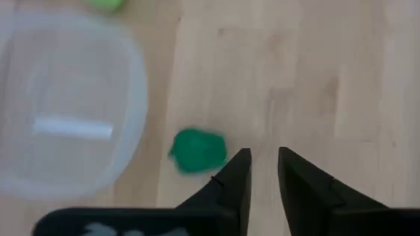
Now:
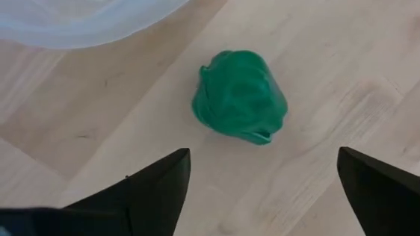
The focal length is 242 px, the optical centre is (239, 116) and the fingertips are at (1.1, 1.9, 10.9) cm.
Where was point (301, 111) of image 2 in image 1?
[241, 132]
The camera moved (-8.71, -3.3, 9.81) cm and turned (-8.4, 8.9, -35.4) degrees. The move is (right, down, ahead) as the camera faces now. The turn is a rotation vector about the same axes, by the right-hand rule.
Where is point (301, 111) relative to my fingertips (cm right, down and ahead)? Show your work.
Same point in image 1: (241, 132)
Lens distortion: small
Corrected for the turn = (241, 132) rotated by (8.4, -8.9, 35.4) degrees = (206, 85)
Disparity in x = 206 − 301 = -95 px
Pixels from centre = 206 − 239 = -33 px
Depth = (focal length × move right − pixels from centre × move ahead) / disparity = (242 × (-8.71) − (-33) × 9.81) / (-95) = (-2107.82 − (-323.73)) / (-95) = -1784.09 / (-95) = 18.8 cm
Right of the camera = (x − centre x) × depth / focal length = (301 − 239) × 18.8 / 242 = 4.8 cm
Down from the camera = (y − centre y) × depth / focal length = (111 − 116) × 18.8 / 242 = -0.4 cm
From the fingertips = (right, down, depth) − fingertips = (4.8, -0.4, 18.8) − (1.1, 1.9, 10.9) = (3.7, -2.3, 7.9) cm
If I closed now, would that point be between the fingertips? no
